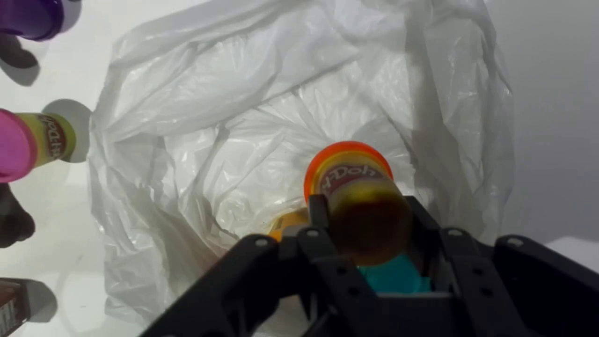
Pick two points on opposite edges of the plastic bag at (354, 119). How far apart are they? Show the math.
True size ≈ 28.6 cm
Edges: (90, 183), (506, 83)
Size in the image = √((506 - 90)² + (183 - 83)²) = 428 px
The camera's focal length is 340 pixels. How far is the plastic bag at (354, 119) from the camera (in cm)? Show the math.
Distance = focal length × true size / size in the image = 340 × 28.6 / 428 = 22.7 cm
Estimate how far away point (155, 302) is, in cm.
24.7
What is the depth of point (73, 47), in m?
0.266
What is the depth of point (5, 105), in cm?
27.9
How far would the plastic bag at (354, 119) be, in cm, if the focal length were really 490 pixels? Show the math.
Distance = focal length × true size / size in the image = 490 × 28.6 / 428 = 32.7 cm
